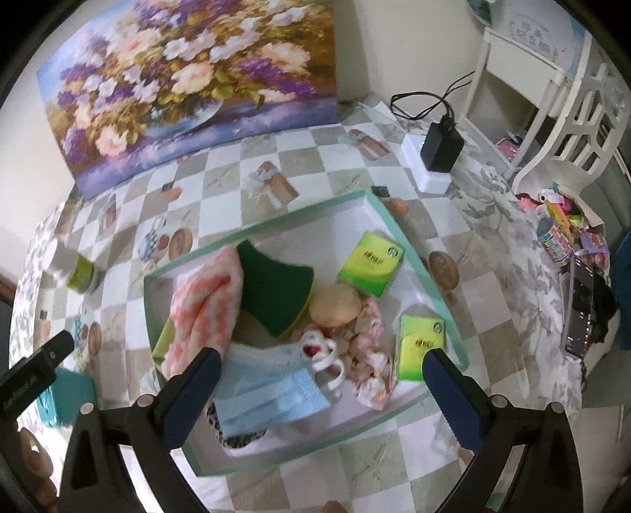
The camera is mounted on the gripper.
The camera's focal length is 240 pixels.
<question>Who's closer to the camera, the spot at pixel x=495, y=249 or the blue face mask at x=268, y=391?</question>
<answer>The blue face mask at x=268, y=391.</answer>
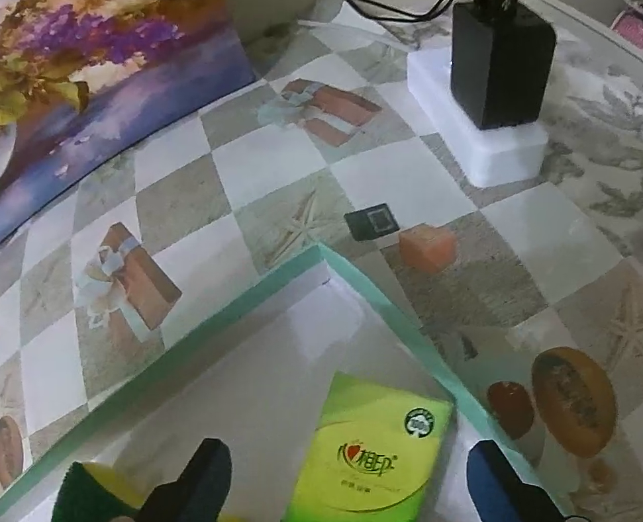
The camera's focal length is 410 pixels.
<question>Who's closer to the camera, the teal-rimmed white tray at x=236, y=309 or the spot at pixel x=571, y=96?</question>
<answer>The teal-rimmed white tray at x=236, y=309.</answer>
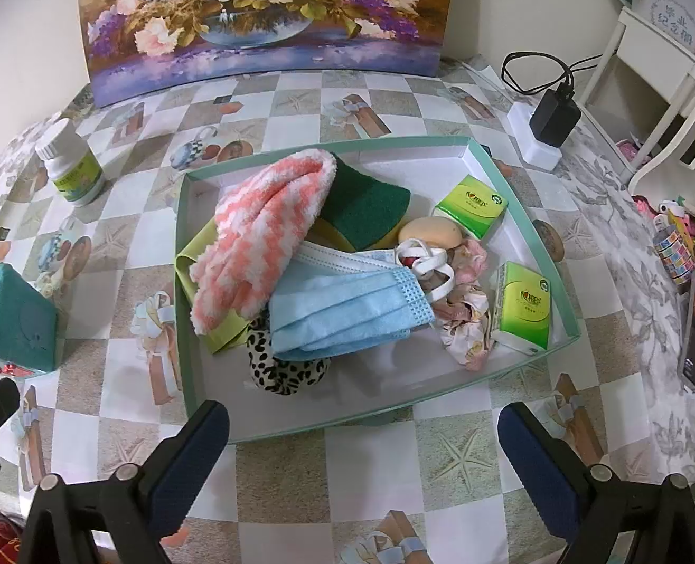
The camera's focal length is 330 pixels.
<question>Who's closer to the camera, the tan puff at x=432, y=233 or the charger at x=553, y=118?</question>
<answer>The tan puff.</answer>
